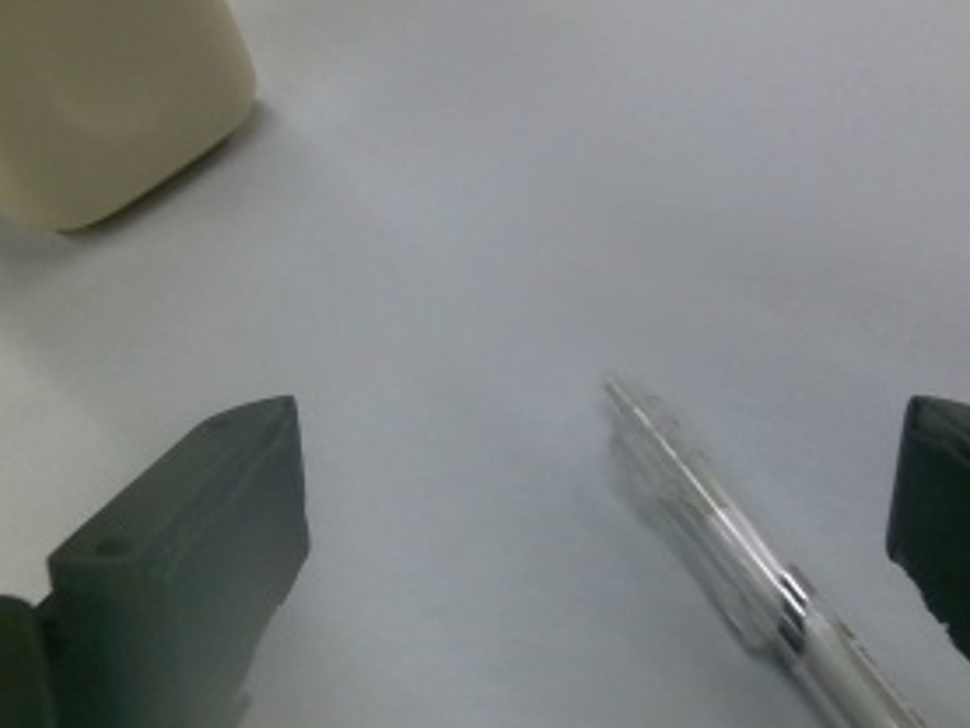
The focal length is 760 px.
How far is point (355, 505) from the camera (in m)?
0.157
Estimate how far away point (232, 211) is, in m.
0.210
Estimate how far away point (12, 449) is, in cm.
17.5
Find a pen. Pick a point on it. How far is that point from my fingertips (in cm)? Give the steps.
Where the fingertips would meet: at (591, 432), depth ≈ 11.2 cm
Pen: at (786, 624), depth ≈ 13.4 cm
Ahead = object depth − fingertip depth = 13.4 − 11.2 = 2.2 cm
Right of the fingertips ≈ 3.6 cm
Down from the fingertips ≈ 3.5 cm
Distance = √(ahead² + right² + down²) = √(2.2² + 3.6² + 3.5²) = 5.5 cm
